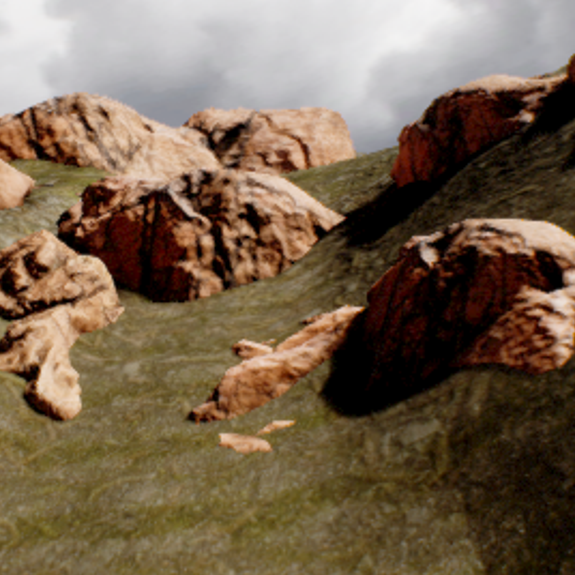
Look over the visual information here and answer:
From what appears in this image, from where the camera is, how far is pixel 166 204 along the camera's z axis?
30.6 metres

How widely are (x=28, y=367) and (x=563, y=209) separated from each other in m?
16.2

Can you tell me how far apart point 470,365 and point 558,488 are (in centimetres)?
431

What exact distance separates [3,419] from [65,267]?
8513 mm

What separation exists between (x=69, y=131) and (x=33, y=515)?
47684mm

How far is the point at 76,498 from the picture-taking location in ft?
52.3

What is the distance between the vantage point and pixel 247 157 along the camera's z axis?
6466 cm

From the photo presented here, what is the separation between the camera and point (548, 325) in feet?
49.0

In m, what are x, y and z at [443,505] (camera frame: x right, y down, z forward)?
(2.50, 3.64, 12.84)

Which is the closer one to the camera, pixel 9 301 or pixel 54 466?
pixel 54 466

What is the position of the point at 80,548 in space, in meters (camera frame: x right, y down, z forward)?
(-4.32, 5.30, 14.12)

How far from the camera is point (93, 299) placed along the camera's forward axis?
25.6m

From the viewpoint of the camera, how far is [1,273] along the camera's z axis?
86.7 feet

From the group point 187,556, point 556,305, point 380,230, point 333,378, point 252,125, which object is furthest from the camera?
point 252,125

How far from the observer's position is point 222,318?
26.0 meters

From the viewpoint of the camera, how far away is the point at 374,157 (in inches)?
1833

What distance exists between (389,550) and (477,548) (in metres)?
1.43

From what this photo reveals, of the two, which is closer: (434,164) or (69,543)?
(69,543)

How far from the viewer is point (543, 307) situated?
15398 millimetres

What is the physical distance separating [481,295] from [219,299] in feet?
44.9

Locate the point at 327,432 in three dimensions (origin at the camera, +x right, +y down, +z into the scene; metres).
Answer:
(0.74, 3.20, 16.38)

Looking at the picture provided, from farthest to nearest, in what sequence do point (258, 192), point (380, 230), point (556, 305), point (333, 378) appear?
point (258, 192) > point (380, 230) > point (333, 378) > point (556, 305)

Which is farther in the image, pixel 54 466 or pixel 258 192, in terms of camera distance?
pixel 258 192
